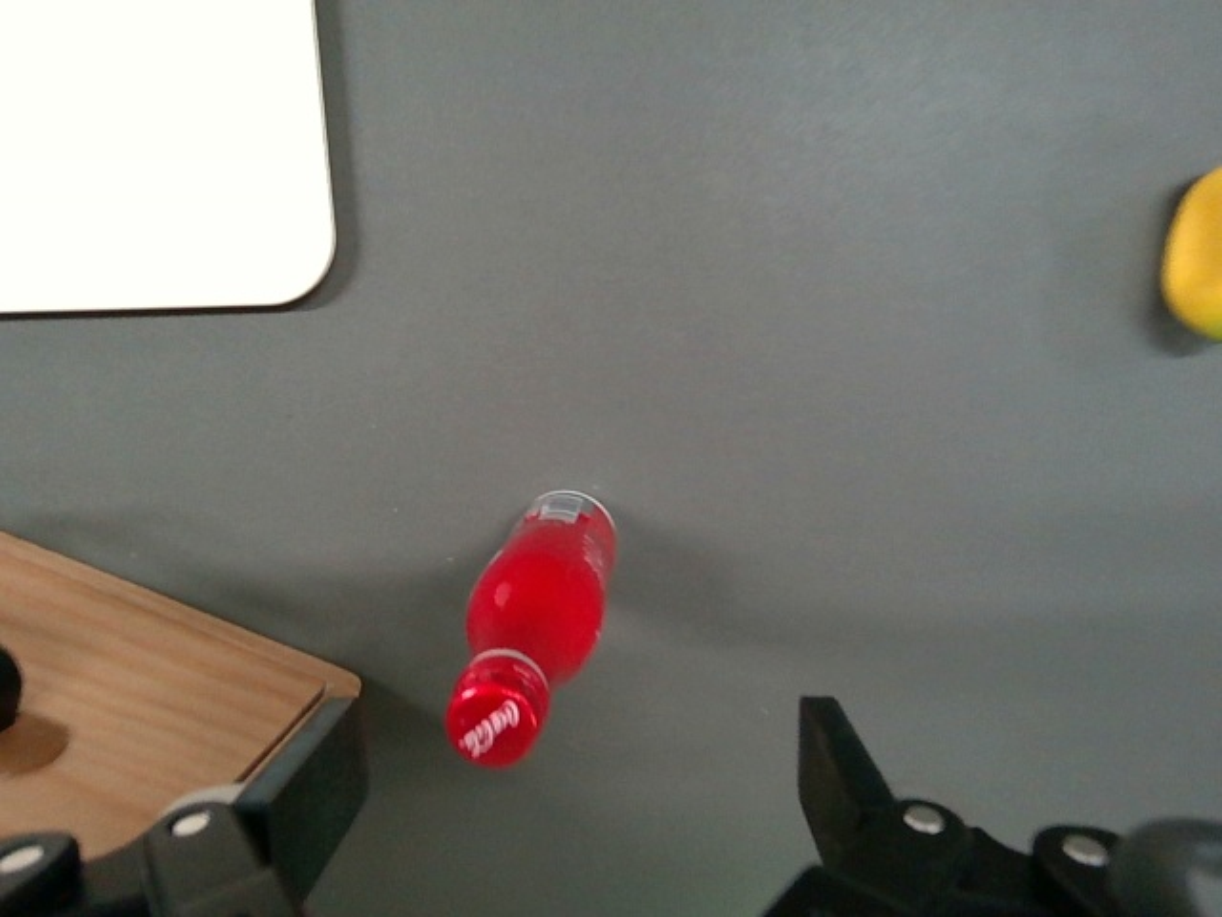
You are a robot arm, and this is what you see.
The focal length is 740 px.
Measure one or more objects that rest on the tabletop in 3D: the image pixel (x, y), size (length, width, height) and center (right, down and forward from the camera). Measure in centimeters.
red plastic bottle: [535, 614]; [5.0, 4.1, 18.4]; [-2.6, 4.9, 29.6] cm

